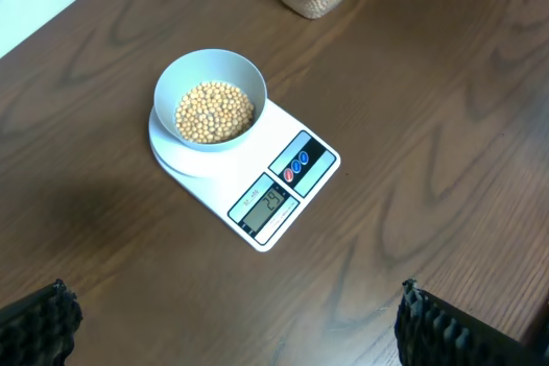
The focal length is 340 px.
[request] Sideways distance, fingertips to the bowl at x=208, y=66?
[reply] Left: 0.036 meters.
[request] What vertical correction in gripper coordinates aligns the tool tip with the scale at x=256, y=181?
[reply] Down: 0.096 meters.
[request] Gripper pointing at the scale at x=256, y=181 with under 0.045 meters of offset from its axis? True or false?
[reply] False.
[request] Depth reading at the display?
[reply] 0.392 meters.
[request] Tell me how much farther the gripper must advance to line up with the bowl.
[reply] 0.348 meters.
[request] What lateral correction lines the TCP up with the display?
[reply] Right: 0.037 meters.
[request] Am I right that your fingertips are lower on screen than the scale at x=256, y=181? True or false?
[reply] True.
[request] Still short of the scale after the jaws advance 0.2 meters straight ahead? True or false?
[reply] True.
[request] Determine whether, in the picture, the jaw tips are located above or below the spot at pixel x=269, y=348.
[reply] Above.
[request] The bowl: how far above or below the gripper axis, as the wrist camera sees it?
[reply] Up: 0.026 meters.
